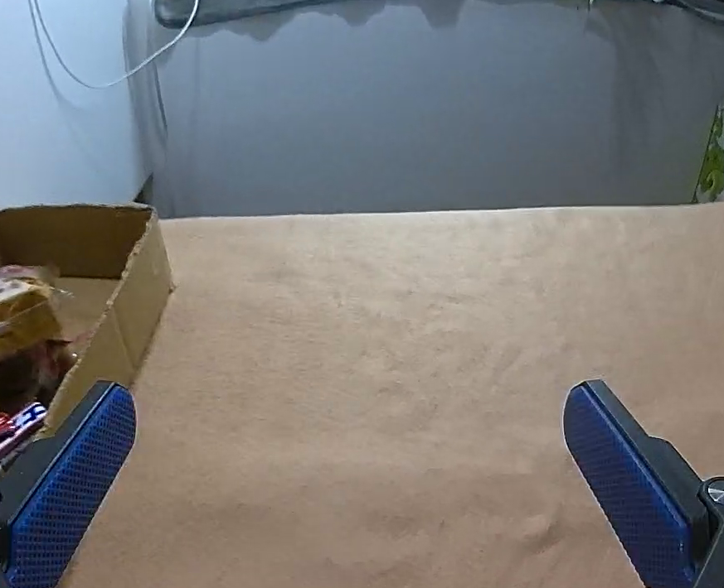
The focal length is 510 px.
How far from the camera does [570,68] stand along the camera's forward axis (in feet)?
2.506

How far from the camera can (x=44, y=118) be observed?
1.496ft

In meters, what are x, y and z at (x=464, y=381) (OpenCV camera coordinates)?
(0.060, 0.052, 0.296)

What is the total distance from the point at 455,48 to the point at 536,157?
0.252 m

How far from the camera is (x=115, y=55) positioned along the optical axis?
623mm

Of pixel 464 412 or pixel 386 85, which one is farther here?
pixel 386 85

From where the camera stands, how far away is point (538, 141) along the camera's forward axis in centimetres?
84.0

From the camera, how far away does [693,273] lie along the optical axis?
0.376 metres

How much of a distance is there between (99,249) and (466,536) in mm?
313

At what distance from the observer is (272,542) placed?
0.214m

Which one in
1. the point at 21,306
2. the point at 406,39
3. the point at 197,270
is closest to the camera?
the point at 21,306

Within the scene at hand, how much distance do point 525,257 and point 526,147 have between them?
0.529 m

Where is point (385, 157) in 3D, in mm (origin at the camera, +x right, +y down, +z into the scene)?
(40, -229, 838)

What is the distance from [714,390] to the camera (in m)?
0.274

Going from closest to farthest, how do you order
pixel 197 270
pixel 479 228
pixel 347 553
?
pixel 347 553 → pixel 197 270 → pixel 479 228

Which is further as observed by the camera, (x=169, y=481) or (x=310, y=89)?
(x=310, y=89)

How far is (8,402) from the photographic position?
0.243 m

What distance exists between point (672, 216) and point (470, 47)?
45.3 centimetres

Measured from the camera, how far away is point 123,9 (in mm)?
630

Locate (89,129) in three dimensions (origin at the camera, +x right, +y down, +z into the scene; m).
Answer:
(-0.357, -0.207, 0.574)

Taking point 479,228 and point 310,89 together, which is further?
point 310,89

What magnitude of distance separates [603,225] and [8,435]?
1.591ft

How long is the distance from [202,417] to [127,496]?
0.210 ft
